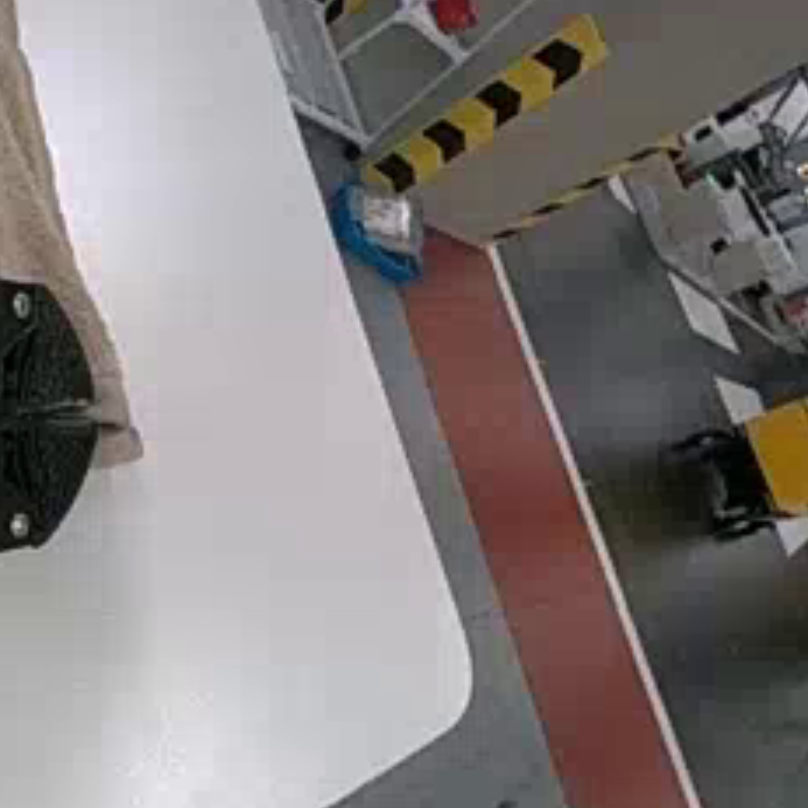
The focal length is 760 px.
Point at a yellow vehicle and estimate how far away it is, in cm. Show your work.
Pixel: (785, 463)
Edge pixels: (755, 422), (786, 515)
Size in pixels = √((786 - 755)² + (515 - 422)²) = 98 px
Physical size ≈ 52.1 cm
Distance = focal length × physical size / size in pixels = 760 × 52.1 / 98 = 404.0 cm
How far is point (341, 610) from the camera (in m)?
0.351
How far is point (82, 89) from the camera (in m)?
0.353
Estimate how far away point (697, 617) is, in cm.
347.6
